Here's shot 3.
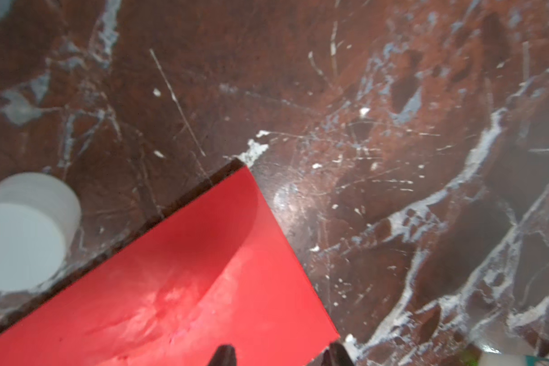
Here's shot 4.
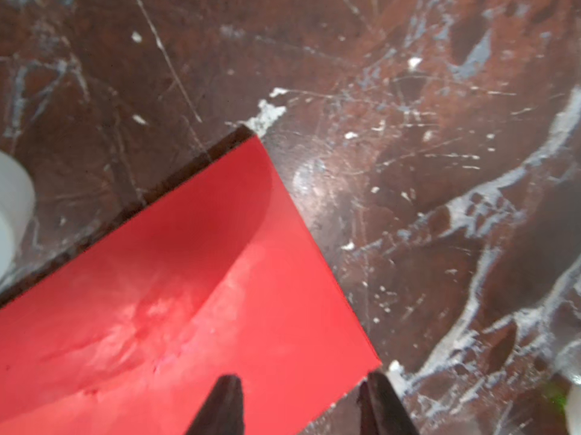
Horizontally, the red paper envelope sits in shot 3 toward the left.
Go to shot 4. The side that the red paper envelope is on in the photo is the left.
